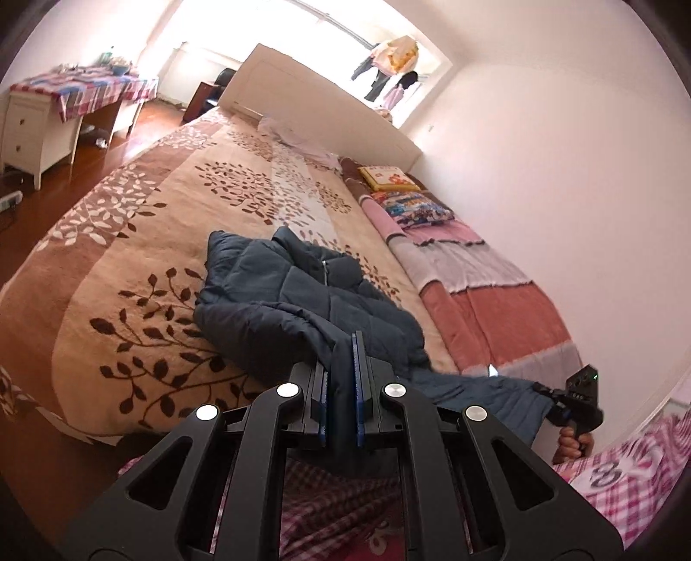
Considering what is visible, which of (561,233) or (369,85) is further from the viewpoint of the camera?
(369,85)

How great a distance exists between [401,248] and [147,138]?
2.186m

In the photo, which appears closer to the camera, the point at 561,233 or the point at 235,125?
the point at 561,233

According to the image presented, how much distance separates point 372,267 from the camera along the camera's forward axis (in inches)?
34.86

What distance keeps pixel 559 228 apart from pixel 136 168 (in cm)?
177.8

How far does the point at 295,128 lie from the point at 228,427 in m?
2.102

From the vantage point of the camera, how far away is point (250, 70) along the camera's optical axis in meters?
1.411

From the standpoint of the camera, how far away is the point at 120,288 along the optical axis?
0.890 ft

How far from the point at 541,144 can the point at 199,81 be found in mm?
3748

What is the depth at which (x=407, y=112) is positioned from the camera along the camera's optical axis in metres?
2.464

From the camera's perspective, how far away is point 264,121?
1557 millimetres

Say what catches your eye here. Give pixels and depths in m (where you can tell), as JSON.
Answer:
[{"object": "dark blue padded jacket", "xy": [298, 298]}, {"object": "pink striped blanket", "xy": [488, 298], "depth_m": 0.967}, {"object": "zip", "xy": [325, 270], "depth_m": 0.614}, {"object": "leaf-patterned bedspread", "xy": [130, 242], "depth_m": 0.339}]

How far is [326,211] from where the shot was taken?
3.412 ft

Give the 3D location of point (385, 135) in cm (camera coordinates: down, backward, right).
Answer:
(-122.3, -203.6, 37.6)

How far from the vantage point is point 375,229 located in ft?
4.252

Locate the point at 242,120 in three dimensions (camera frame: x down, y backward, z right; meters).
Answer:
(-1.093, -1.518, -0.691)

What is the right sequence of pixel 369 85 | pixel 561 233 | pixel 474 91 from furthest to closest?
pixel 369 85 → pixel 474 91 → pixel 561 233

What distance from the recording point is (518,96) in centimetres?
138.3
